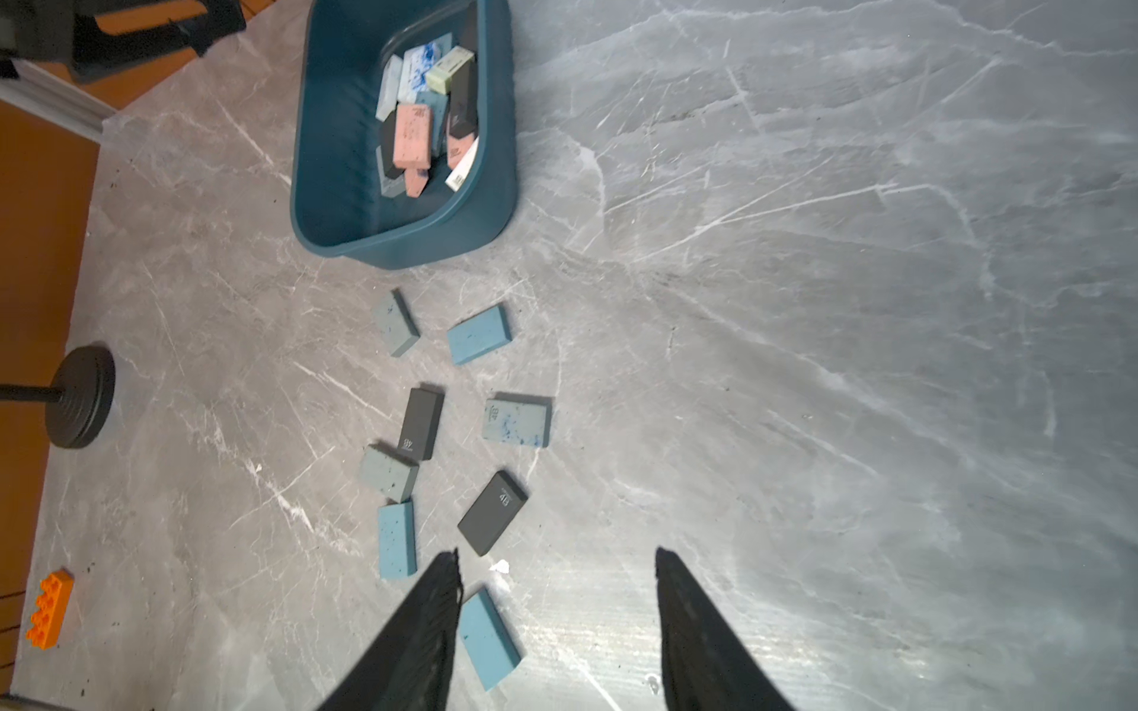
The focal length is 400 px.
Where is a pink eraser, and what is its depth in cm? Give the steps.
Position in the image: (412, 114)
Opposite edges: (411, 169), (413, 104)
Size in the image = √((413 − 411)² + (169 − 104)²) = 65 px
True size ≈ 4.6 cm
Distance = focal length × true size ÷ size in the image = 400 × 4.6 ÷ 65 = 28.3 cm
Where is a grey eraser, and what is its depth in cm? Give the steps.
Position in the image: (393, 319)
Opposite edges: (382, 297), (407, 349)
Size in the image = √((407 − 382)² + (349 − 297)²) = 58 px
True size ≈ 4.7 cm
Distance = focal length × true size ÷ size in the image = 400 × 4.7 ÷ 58 = 32.4 cm
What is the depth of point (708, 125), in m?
0.25
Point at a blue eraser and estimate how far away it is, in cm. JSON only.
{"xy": [488, 643], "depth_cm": 24.1}
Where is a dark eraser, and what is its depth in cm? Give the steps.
Position in the image: (495, 507)
Opposite edges: (469, 542), (514, 482)
Size in the image = √((514 − 469)² + (542 − 482)²) = 75 px
True size ≈ 4.8 cm
Distance = focal length × true size ÷ size in the image = 400 × 4.8 ÷ 75 = 25.6 cm
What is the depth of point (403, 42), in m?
0.36
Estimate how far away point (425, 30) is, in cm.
35.6
